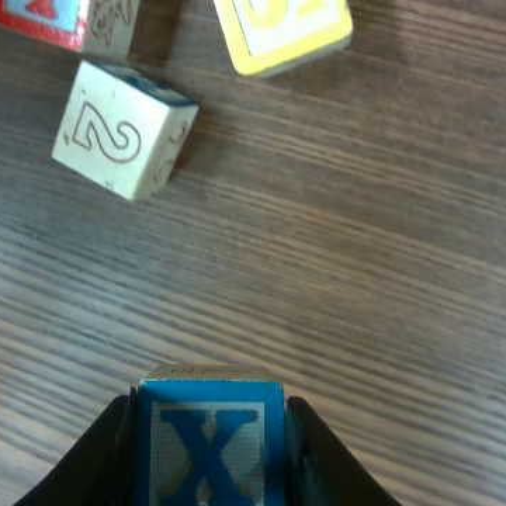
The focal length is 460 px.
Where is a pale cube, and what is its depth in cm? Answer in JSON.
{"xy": [127, 120], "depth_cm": 12.7}
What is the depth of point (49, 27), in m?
0.123
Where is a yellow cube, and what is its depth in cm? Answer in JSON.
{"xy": [280, 33], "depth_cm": 10.9}
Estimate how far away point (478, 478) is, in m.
0.169
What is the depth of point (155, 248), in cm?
17.1
